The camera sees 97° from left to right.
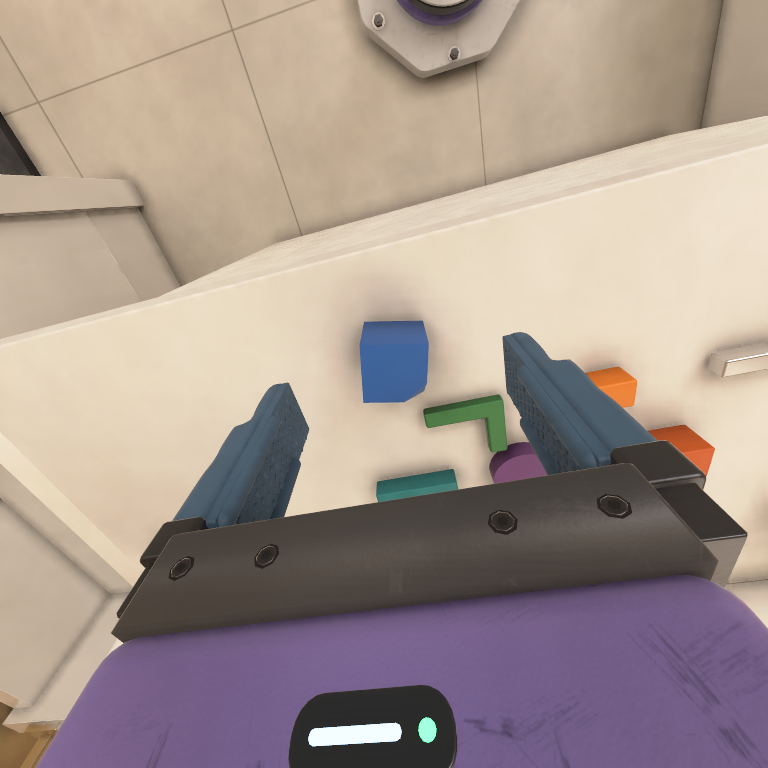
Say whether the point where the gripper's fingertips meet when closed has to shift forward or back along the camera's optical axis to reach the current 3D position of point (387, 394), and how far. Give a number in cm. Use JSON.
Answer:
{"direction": "forward", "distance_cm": 5.8}

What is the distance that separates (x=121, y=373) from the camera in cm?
25.3

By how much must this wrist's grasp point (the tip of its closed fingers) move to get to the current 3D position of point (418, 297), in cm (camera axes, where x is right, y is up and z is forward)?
(1.6, 5.8, 6.7)

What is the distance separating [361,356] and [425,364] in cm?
3.8

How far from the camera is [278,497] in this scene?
0.122 meters

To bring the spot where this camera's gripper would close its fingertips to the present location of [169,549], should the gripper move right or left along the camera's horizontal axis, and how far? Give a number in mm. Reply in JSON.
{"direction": "left", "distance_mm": 51}

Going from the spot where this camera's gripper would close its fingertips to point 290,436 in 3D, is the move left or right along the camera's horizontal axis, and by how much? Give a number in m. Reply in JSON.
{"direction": "left", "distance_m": 0.046}

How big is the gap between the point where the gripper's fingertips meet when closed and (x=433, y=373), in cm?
10.0

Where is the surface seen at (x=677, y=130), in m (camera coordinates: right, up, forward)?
(0.695, 0.600, 0.796)

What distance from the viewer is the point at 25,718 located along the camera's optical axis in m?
1.096

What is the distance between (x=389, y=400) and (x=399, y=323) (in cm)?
5.2

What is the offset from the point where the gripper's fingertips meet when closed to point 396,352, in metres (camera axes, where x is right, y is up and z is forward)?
(0.001, 0.019, 0.043)

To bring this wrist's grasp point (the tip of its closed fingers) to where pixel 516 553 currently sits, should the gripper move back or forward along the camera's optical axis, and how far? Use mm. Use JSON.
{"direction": "back", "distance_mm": 101}

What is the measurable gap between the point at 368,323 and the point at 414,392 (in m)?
0.057

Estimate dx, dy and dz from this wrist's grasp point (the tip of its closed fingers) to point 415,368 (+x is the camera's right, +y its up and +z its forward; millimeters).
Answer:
(13, 10, 48)

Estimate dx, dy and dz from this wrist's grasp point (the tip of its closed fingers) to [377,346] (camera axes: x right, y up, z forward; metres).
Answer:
(-0.010, 0.023, 0.042)

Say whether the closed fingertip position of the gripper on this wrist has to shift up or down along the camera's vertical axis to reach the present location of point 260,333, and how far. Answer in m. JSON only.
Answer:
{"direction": "up", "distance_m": 0.036}

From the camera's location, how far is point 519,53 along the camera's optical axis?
0.734 m

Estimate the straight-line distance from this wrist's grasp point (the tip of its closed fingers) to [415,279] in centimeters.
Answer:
9.3

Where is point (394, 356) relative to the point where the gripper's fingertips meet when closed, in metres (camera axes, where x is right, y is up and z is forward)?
(0.000, 0.017, 0.045)
